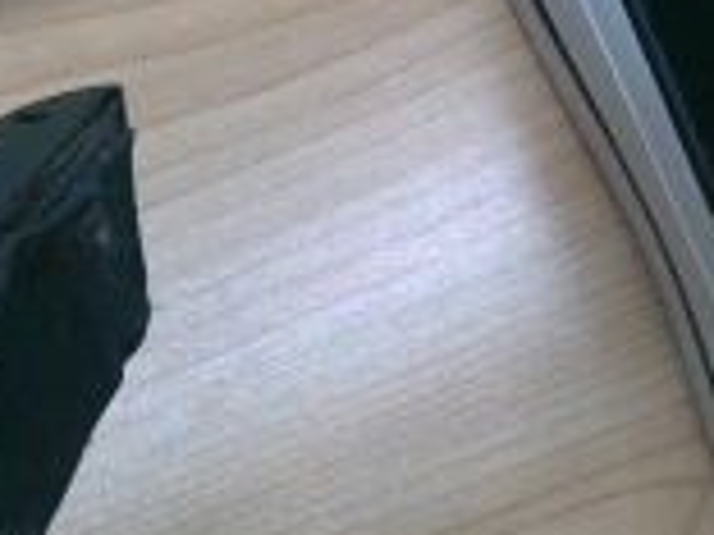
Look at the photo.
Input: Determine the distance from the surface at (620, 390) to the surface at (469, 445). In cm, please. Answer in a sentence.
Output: Measured in 3D, the distance from the surface at (620, 390) to the surface at (469, 445) is 2.9 centimetres.
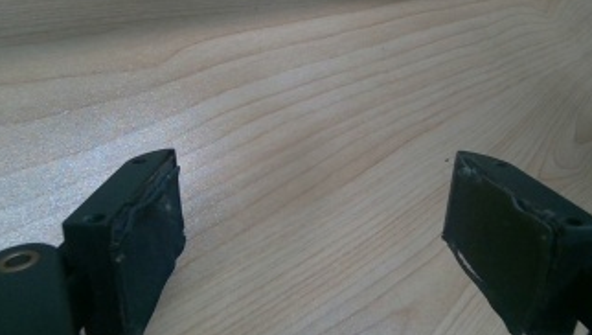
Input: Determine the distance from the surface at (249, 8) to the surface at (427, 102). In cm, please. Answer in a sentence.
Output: Measured in 3D, the distance from the surface at (249, 8) to the surface at (427, 102) is 10.3 centimetres.
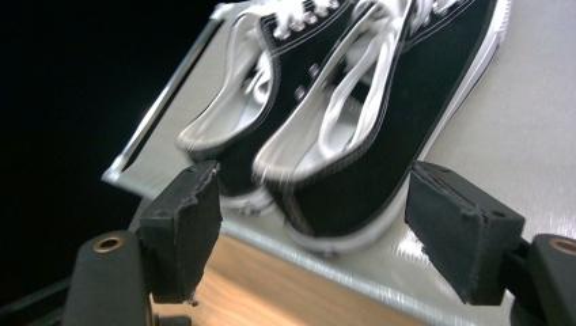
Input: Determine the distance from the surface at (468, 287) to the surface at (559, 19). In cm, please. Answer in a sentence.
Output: Measured in 3D, the distance from the surface at (468, 287) to the surface at (559, 19) is 40.6 centimetres.
